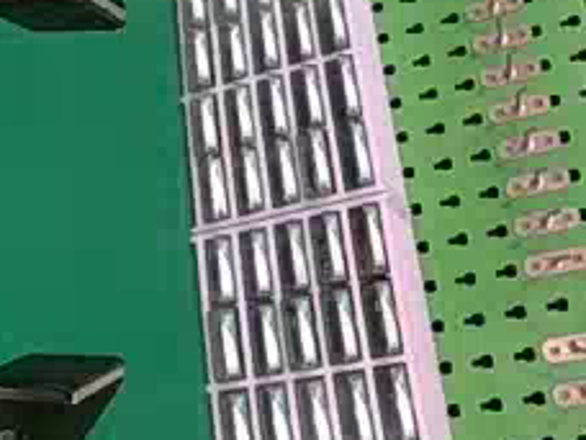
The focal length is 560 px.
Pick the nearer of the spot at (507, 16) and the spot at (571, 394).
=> spot at (571, 394)
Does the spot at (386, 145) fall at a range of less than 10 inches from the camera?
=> no
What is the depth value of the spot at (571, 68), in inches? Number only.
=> 25.8
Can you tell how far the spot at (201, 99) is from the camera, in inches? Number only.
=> 26.3
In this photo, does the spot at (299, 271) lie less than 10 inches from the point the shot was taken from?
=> no
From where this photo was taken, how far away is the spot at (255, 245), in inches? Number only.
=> 24.1
